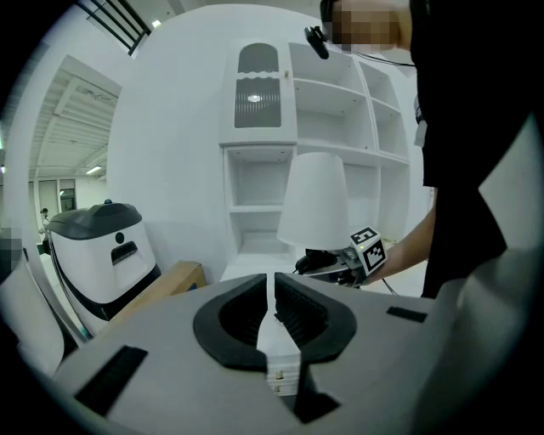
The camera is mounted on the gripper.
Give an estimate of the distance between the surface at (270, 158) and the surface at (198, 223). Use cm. My estimate is 59 cm.
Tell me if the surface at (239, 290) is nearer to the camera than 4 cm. No
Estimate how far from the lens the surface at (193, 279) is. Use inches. It's 24 in away.
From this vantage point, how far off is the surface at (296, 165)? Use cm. 23 cm from the camera.
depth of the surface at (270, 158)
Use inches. Around 24 in.
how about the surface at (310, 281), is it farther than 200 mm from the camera No
